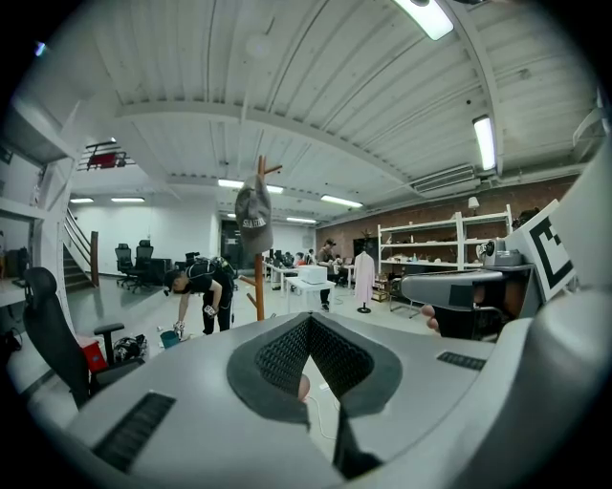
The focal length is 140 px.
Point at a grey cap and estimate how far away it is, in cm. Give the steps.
Pixel: (253, 206)
Endpoints: (236, 215), (271, 213)
Apparent size = sqrt((271 - 236)^2 + (215 - 213)^2) = 35 px
Real size: about 11.8 cm
Distance from the camera = focal length * real size / apparent size = 140 * 11.8 / 35 = 47.2 cm
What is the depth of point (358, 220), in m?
4.963
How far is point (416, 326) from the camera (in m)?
1.853
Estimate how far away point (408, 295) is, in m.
0.127
